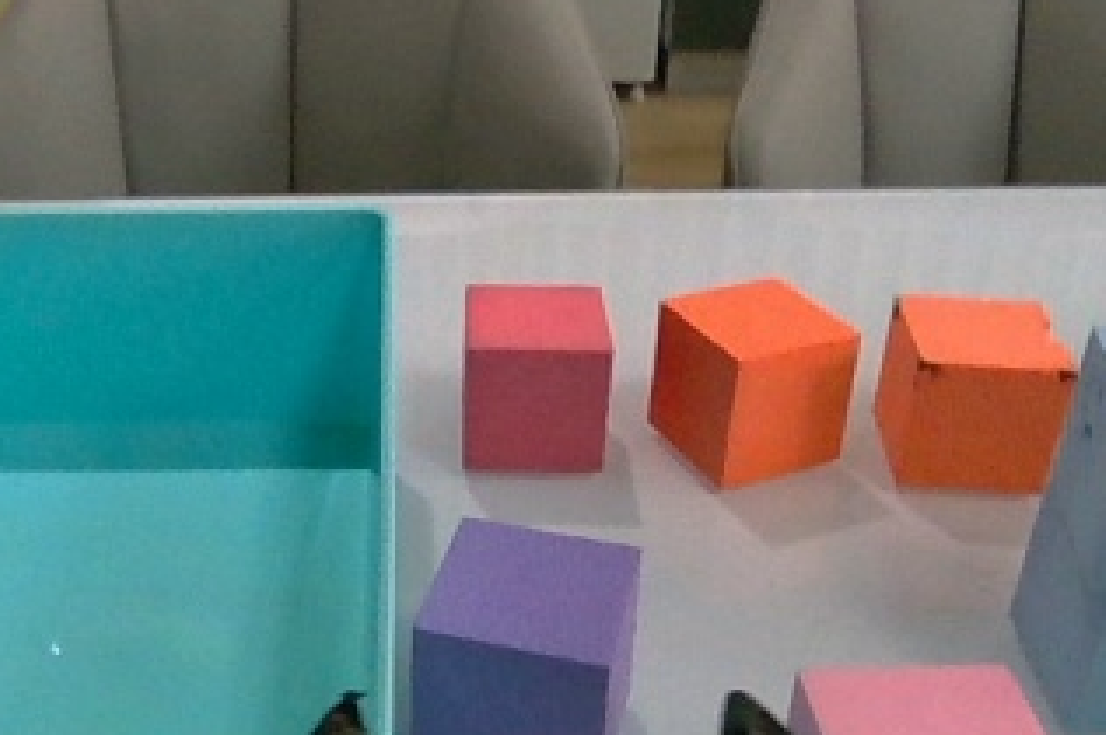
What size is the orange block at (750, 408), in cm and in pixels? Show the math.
Real size: about 8.4 cm
Edges: (743, 480), (764, 282)
Size in pixels = sqrt((764 - 743)^2 + (480 - 282)^2) = 199 px
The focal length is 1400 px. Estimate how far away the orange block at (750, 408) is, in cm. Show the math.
Distance from the camera = focal length * real size / size in pixels = 1400 * 8.4 / 199 = 59.1 cm
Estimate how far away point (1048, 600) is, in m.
0.46
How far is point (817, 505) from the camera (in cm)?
56.2
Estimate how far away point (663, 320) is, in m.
0.58
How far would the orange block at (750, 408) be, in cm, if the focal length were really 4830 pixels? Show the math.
Distance from the camera = focal length * real size / size in pixels = 4830 * 8.4 / 199 = 203.9 cm
